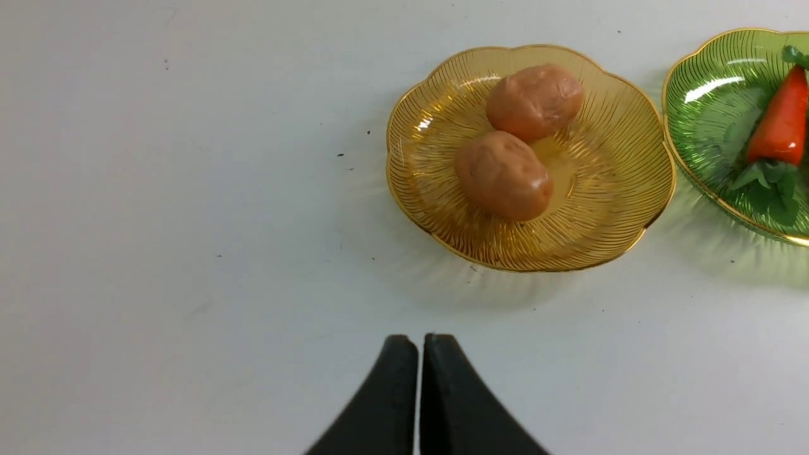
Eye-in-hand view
**Question:** How distant is the amber plate at (607, 240) from the green plate at (701, 127)?
**Answer:** 0.17 m

**Question:** Teleop here, how wide is the amber plate at (607, 240) so I can set the jaws?
**Answer:** 0.24 m

**Question:** How far into the scene is the amber plate at (607, 240), counting from the camera?
**Answer:** 0.47 m

